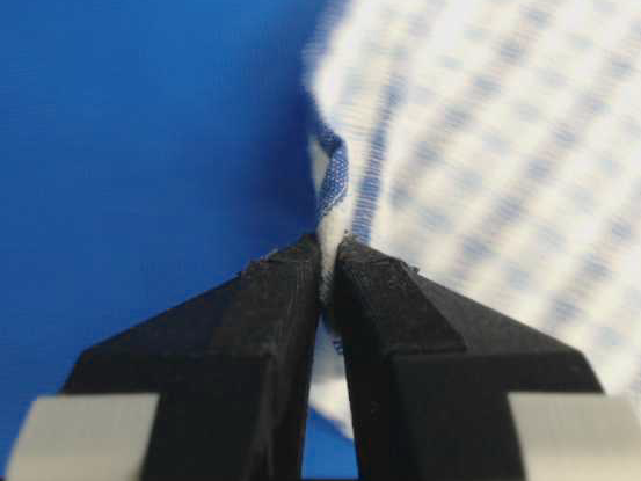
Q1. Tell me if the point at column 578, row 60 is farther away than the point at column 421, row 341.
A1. Yep.

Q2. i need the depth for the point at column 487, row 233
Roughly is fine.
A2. The point at column 487, row 233 sits about 20 cm away.

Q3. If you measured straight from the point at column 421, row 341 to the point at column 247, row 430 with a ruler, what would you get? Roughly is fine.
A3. Straight line: 3 cm.

